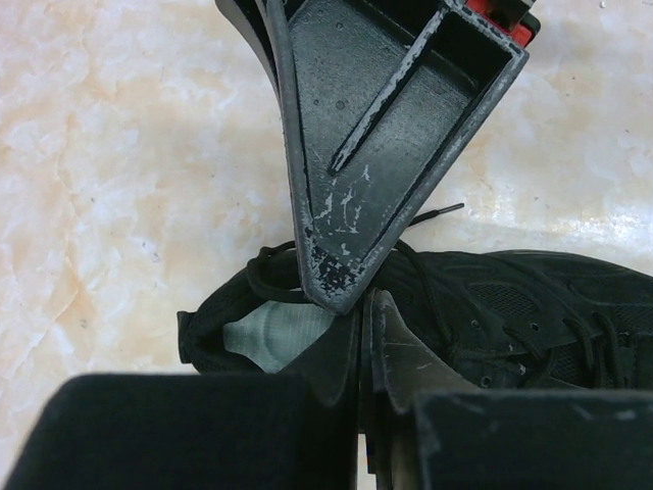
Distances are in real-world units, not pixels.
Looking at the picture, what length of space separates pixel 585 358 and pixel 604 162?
147 millimetres

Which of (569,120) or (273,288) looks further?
(569,120)

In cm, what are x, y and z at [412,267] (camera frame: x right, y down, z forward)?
(3.8, 1.0, 19.0)

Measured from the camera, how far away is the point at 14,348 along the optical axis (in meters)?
0.321

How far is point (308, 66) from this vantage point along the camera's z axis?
0.388 ft

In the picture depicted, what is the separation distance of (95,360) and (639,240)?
1.163 ft

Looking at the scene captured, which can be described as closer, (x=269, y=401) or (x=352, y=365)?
(x=269, y=401)

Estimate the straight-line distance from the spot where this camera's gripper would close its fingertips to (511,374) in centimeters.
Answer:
6.7

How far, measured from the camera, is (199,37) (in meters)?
0.340

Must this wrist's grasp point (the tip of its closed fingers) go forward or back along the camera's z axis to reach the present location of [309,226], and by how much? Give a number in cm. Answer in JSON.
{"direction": "back", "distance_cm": 3.4}

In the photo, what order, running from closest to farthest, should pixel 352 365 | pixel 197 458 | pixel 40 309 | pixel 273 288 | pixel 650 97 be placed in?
pixel 197 458, pixel 352 365, pixel 273 288, pixel 650 97, pixel 40 309

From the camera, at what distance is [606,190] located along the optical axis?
25.6 cm

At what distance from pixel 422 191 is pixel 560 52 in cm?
24.1

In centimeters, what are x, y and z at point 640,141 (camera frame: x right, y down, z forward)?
(19.7, -6.5, 25.6)

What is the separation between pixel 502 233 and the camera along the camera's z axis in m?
0.264

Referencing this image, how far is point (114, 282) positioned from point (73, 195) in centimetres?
7.5

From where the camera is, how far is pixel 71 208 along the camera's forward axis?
33.4 centimetres

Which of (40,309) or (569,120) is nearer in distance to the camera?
(569,120)

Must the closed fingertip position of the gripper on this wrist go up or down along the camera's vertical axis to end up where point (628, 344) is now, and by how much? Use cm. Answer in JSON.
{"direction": "down", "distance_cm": 2.4}

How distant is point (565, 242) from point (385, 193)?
0.191 metres

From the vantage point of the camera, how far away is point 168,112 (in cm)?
33.3

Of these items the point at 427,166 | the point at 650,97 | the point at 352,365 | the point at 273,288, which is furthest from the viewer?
the point at 650,97

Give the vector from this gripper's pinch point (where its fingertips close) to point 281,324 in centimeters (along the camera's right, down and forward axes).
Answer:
(-3.7, 2.0, 7.2)

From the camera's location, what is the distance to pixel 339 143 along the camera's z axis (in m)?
0.117

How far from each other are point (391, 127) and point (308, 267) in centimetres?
4.3

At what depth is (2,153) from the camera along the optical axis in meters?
0.356

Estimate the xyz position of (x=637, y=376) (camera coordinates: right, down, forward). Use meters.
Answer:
(0.132, 0.056, 0.174)
